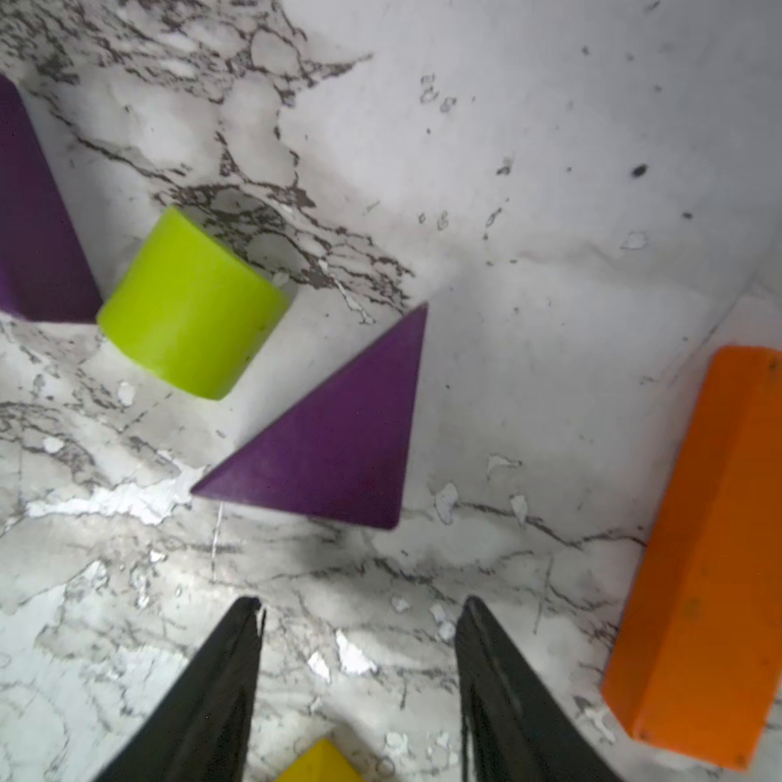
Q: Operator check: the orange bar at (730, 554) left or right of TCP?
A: right
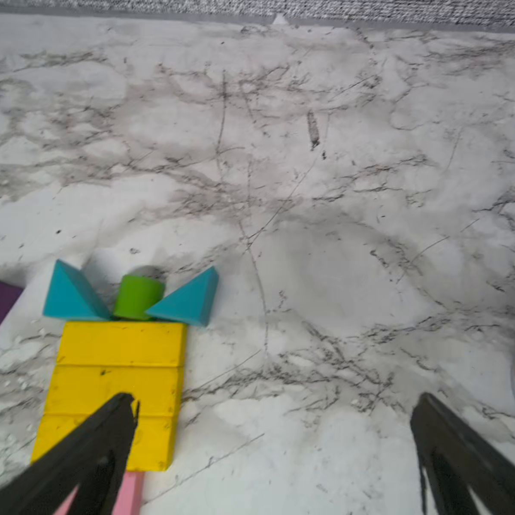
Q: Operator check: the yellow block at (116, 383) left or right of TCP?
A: left
